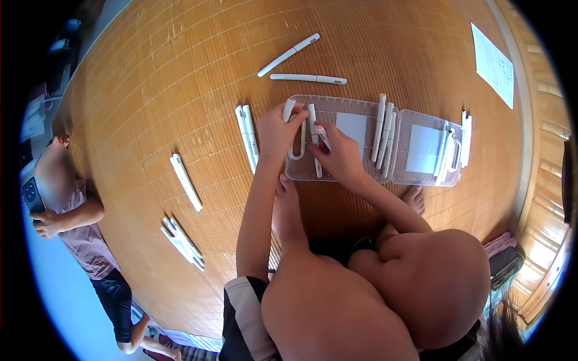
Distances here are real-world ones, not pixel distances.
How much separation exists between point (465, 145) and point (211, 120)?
591 mm

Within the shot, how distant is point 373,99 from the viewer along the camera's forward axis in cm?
30.5

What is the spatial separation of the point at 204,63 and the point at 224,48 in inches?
1.93

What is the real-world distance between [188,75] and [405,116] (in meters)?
0.444

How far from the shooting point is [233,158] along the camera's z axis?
33.8 centimetres

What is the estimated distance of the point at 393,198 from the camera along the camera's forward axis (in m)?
0.269

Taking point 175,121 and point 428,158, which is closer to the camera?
point 175,121

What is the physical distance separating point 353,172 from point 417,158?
194 mm

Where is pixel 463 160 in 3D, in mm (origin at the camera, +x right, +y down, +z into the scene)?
(434, -58, 328)

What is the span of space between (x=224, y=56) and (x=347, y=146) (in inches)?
11.02

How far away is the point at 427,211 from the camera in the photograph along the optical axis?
1.261ft

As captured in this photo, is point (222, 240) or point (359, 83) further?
point (222, 240)

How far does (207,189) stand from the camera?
0.360 metres

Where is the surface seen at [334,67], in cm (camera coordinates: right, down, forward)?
(6.9, -21.1, 28.4)

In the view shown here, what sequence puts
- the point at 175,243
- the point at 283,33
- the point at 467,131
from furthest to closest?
the point at 175,243 > the point at 467,131 > the point at 283,33

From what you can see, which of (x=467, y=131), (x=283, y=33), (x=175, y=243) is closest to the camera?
(x=283, y=33)

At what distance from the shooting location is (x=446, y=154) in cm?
31.3

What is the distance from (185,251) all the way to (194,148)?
301 mm

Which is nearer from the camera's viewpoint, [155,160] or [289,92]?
[289,92]

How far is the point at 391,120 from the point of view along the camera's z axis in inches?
11.71

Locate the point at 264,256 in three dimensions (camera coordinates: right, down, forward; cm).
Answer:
(-5.1, 11.9, 27.8)

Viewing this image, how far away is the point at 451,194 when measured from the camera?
0.367m

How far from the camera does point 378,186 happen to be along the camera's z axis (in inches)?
10.80
